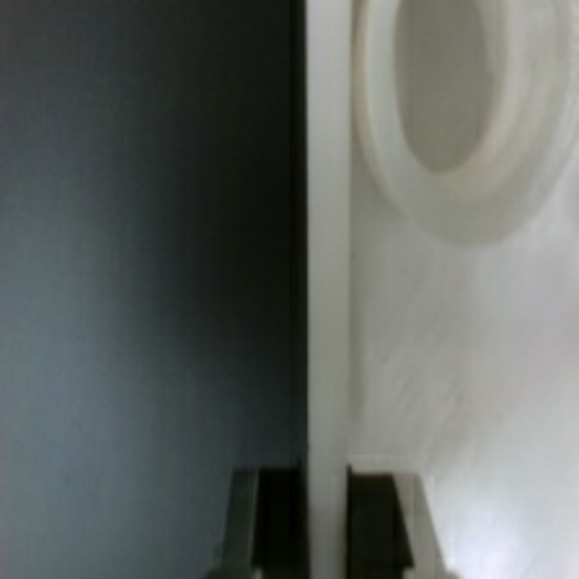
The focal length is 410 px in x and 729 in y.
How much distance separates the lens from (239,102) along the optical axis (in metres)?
0.096

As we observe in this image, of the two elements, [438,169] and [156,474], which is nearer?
[438,169]

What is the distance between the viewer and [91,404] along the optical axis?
10.6cm

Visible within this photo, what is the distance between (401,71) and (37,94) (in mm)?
84

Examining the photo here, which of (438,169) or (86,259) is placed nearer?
(438,169)

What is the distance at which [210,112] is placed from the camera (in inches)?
3.79

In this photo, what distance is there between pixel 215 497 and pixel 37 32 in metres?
0.077

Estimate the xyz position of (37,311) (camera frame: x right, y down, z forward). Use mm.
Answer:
(-65, 4, 104)

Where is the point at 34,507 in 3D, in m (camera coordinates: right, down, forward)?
(-0.070, 0.034, 0.111)

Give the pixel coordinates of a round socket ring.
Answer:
[456,117]

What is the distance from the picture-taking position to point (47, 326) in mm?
104

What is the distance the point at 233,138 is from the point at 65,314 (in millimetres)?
50

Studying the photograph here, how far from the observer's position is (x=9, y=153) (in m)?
0.099

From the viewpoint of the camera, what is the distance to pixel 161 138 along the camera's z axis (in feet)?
0.319

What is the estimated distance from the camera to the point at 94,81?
9.6 cm

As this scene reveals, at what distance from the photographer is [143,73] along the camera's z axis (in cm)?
9.6

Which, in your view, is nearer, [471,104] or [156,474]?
[471,104]
